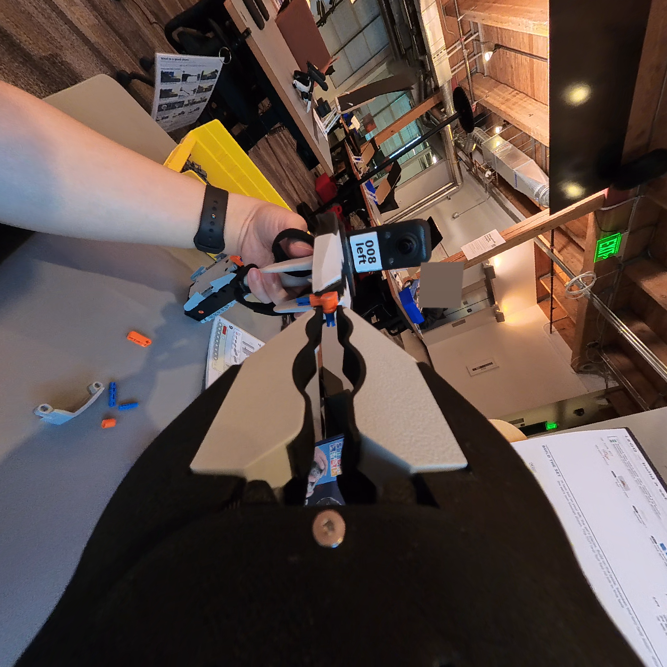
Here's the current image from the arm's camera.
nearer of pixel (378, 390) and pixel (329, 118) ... pixel (378, 390)
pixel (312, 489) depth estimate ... 0.43 m
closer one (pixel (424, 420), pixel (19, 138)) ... pixel (424, 420)
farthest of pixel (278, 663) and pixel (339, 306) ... pixel (339, 306)
